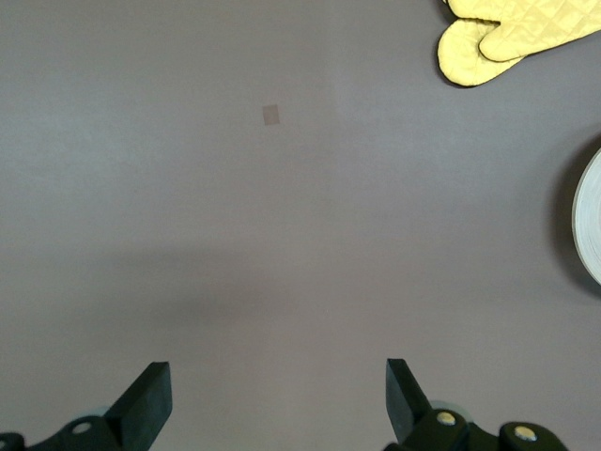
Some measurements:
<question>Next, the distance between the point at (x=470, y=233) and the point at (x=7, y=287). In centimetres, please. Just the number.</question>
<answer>77.9</answer>
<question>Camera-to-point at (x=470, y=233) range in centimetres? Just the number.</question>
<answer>58.9</answer>
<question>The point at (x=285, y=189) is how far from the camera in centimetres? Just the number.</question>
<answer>58.3</answer>
